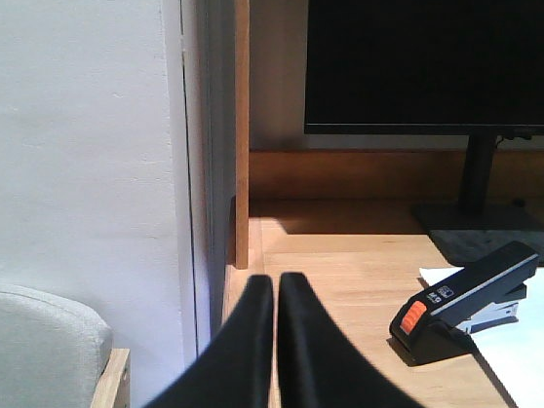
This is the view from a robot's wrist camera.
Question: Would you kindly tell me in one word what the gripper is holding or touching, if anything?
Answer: Nothing

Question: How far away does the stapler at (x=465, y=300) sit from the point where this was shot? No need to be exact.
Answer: 435 mm

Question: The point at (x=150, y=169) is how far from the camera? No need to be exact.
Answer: 521 mm

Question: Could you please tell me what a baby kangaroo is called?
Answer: A baby kangaroo is called a joey.

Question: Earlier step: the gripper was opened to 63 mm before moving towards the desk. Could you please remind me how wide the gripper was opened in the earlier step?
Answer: The gripper was opened to 63 mm.

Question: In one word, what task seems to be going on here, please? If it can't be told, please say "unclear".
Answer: Unclear

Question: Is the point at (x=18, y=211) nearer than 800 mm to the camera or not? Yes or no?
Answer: Yes

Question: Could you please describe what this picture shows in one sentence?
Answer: A wooden desk holds a monitor on a black stand and a black stapler-like object with an orange end near some white paper, with dark gripper fingers in the foreground and part of a grey chair at the left.

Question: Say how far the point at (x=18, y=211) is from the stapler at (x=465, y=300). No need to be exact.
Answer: 466 mm

